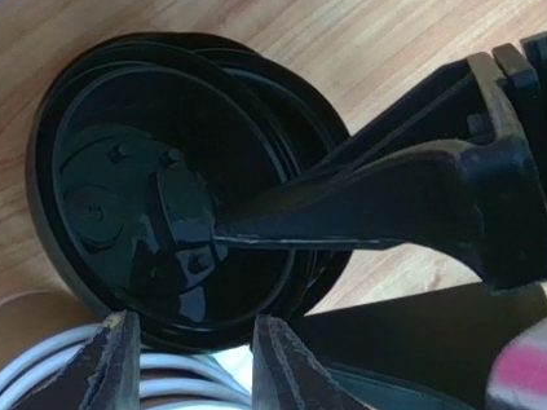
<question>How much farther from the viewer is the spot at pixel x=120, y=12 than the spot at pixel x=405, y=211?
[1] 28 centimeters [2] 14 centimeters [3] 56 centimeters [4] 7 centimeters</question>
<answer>[2]</answer>
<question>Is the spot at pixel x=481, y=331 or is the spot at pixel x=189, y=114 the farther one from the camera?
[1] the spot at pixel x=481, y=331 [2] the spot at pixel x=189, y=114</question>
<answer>[2]</answer>
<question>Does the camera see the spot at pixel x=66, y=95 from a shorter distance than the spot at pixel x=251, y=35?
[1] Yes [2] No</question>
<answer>[1]</answer>
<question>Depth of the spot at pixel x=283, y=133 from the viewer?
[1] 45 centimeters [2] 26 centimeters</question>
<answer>[2]</answer>
